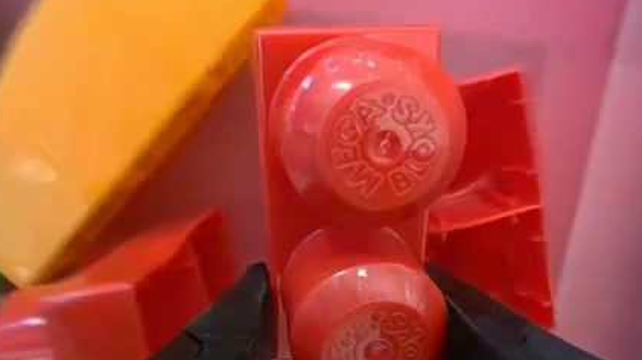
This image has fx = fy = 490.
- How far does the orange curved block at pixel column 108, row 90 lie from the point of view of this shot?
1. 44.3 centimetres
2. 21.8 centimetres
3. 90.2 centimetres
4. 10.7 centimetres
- 4. 10.7 centimetres
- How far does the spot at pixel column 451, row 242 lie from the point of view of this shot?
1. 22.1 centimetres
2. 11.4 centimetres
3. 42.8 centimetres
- 2. 11.4 centimetres
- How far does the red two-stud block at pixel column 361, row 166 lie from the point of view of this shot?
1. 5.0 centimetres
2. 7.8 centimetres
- 2. 7.8 centimetres
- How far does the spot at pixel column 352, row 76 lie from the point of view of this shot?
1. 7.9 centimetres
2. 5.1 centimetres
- 1. 7.9 centimetres
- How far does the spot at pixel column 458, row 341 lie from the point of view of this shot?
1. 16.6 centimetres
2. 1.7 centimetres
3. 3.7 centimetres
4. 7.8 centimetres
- 4. 7.8 centimetres
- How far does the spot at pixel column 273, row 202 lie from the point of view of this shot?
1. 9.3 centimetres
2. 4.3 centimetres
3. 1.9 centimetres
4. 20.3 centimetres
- 1. 9.3 centimetres
